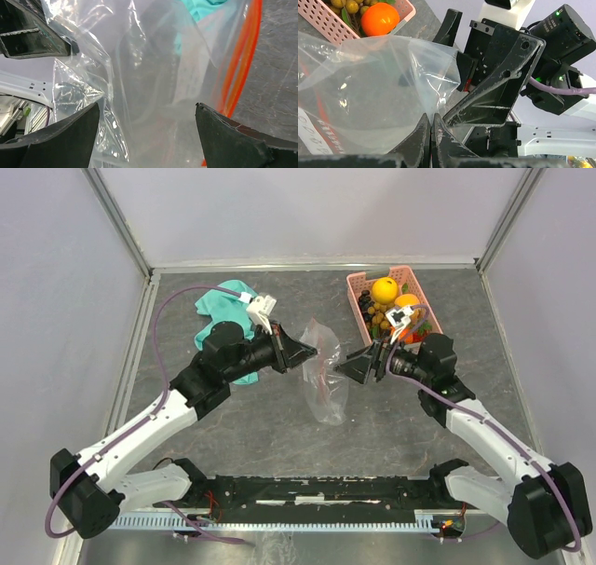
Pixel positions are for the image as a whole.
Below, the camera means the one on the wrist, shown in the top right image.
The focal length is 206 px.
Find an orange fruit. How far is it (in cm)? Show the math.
Location: (379, 18)
Edge pixels: (362, 28), (397, 11)
Size in the image = √((397 - 362)² + (28 - 11)²) = 39 px
True size ≈ 8.0 cm
Distance = focal length · true size / size in the image = 206 · 8.0 / 39 = 42.3 cm
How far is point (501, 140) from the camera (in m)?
0.477
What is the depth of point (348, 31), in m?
0.389
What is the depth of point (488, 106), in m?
0.222
